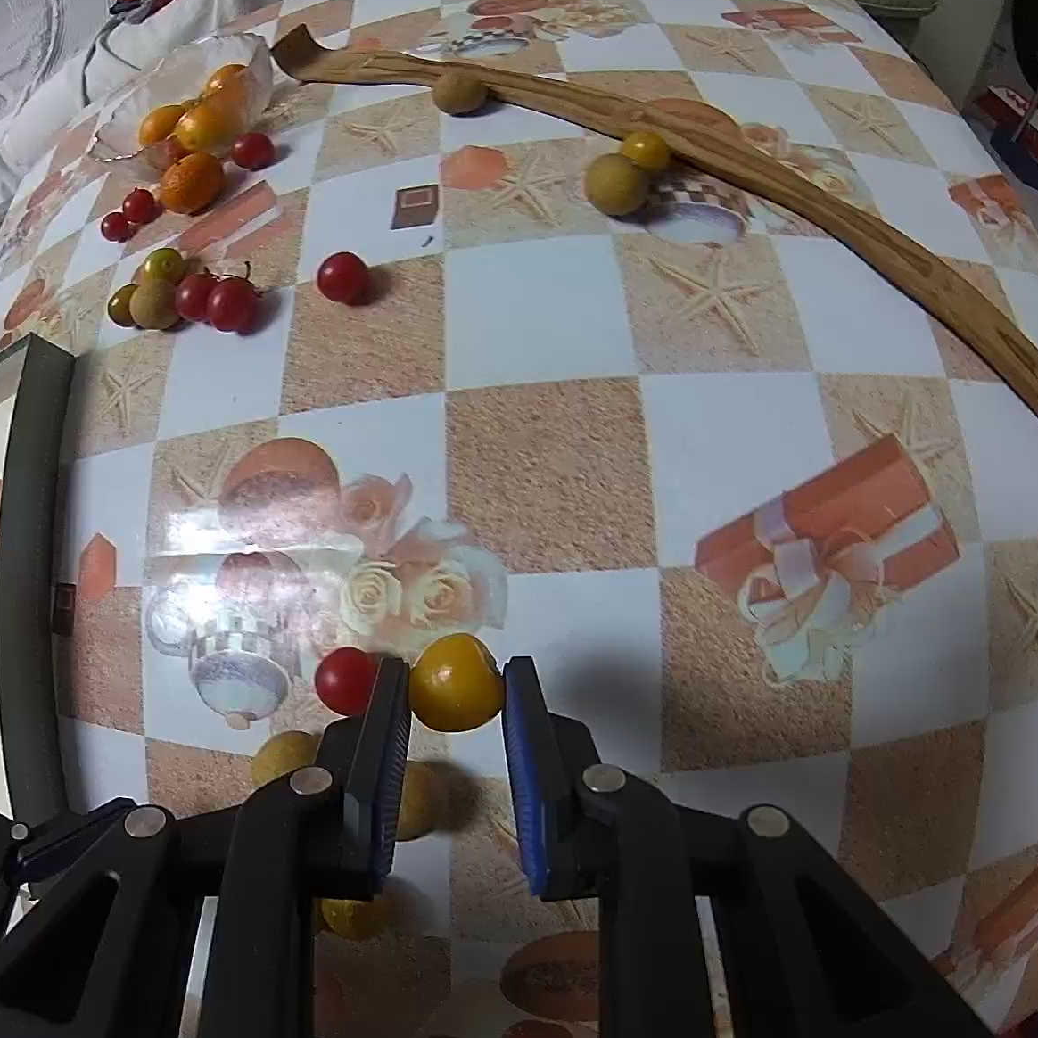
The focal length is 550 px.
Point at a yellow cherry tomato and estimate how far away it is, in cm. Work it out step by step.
Location: (454, 684)
Edges: (436, 640), (469, 729)
Apparent size = √((469 - 436)² + (729 - 640)²) = 95 px
Real size ≈ 2.1 cm
Distance = focal length × real size / apparent size = 550 × 2.1 / 95 = 12.2 cm
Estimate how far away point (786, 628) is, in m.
0.146
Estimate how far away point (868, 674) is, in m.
0.136
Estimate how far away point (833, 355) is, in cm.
15.4
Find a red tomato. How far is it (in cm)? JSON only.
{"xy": [344, 676], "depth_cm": 15.9}
